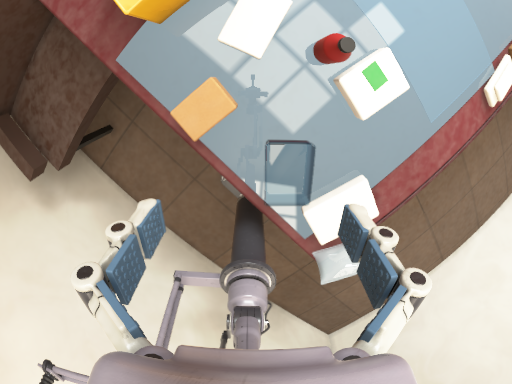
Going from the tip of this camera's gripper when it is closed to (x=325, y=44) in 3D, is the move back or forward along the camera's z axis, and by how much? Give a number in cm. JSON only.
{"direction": "forward", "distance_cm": 30.2}

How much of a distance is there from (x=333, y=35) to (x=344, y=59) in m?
0.059

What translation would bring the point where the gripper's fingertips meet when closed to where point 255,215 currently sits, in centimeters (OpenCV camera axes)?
(0.0, 7.5, 78.6)

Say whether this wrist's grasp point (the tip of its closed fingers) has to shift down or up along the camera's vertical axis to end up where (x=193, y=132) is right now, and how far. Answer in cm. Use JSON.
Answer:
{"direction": "up", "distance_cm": 16.2}

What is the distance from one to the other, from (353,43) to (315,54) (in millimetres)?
147

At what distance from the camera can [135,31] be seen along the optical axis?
0.500 metres

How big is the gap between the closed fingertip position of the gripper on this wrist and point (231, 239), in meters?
1.632

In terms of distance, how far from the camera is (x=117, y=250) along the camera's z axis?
0.091 metres

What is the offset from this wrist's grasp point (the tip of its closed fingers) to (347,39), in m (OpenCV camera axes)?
(0.183, -0.316, 0.249)

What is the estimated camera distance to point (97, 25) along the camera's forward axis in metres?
0.475

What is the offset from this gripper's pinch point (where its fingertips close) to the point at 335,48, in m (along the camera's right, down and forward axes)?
(0.168, -0.314, 0.285)

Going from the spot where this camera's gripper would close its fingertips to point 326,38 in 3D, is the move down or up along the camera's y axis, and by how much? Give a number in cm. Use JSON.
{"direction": "up", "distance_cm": 34.9}

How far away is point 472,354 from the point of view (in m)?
1.098

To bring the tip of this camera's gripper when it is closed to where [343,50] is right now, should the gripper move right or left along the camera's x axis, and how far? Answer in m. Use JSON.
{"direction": "right", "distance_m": 0.175}

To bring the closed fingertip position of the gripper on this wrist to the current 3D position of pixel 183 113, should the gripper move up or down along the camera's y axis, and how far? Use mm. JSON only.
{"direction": "up", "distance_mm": 207}

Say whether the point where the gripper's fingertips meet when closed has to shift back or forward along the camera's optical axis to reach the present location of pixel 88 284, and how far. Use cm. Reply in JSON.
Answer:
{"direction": "back", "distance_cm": 6.9}

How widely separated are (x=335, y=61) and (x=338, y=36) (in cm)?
5.9

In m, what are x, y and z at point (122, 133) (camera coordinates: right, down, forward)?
(-0.854, -0.374, 1.354)

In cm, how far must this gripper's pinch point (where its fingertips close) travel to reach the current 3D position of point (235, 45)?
52.8

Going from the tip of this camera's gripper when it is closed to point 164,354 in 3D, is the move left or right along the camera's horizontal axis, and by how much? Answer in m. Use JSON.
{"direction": "left", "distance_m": 0.023}
